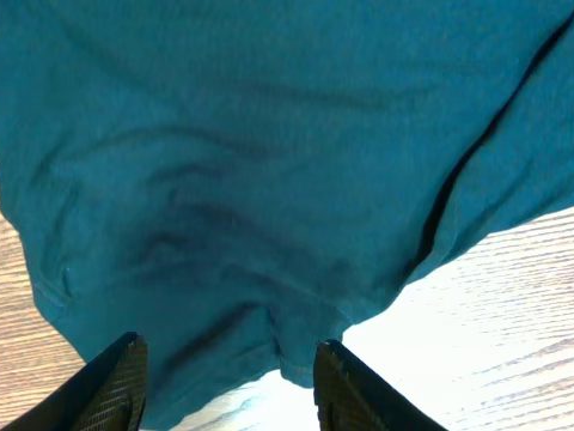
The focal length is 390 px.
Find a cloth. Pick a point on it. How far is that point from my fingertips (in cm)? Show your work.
Where the fingertips would meet: at (229, 354), depth: about 9.5 cm
Cloth: at (264, 151), depth: about 20.6 cm
Ahead = object depth - fingertip depth = 20.6 - 9.5 = 11.1 cm
Right of the fingertips: about 1.8 cm
Down from the fingertips: about -6.8 cm
Straight-line distance = sqrt(ahead^2 + right^2 + down^2) = sqrt(11.1^2 + 1.8^2 + (-6.8)^2) = 13.1 cm
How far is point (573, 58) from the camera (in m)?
0.191
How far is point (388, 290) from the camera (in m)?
0.218
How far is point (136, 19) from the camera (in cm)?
19.5
